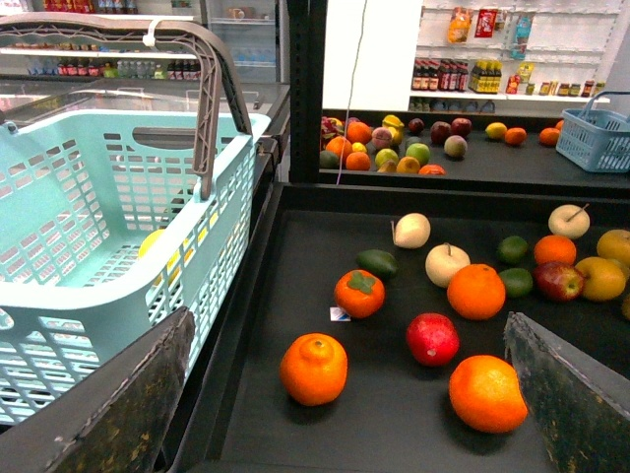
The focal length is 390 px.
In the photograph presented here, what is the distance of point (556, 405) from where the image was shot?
8.3 centimetres

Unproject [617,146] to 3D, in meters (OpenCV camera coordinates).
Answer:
(1.026, -0.319, 1.317)

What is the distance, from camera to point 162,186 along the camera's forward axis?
56.9cm

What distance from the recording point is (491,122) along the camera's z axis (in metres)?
1.733

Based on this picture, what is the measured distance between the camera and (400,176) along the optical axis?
1096 mm

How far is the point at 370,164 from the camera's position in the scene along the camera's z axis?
126.0 centimetres

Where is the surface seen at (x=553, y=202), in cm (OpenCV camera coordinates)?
(60.7, -9.7, 98.9)

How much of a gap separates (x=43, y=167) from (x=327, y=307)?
472 millimetres

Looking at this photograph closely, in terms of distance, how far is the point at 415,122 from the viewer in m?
1.669

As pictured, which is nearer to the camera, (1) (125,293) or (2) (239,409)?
(1) (125,293)

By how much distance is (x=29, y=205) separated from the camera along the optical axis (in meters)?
0.443

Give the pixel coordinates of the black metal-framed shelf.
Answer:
[443, 193]

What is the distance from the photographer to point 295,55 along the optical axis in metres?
0.880

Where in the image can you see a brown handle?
[206, 133]

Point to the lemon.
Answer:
(149,244)

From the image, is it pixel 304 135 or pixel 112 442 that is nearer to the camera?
pixel 112 442

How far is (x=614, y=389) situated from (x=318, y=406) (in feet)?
1.670

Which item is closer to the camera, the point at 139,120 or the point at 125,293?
the point at 125,293

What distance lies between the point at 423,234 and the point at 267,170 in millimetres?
387

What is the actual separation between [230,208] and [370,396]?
33.3cm

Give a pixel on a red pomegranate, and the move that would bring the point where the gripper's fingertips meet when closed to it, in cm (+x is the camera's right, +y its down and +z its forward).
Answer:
[432,338], offset (16.5, 12.2, 47.5)
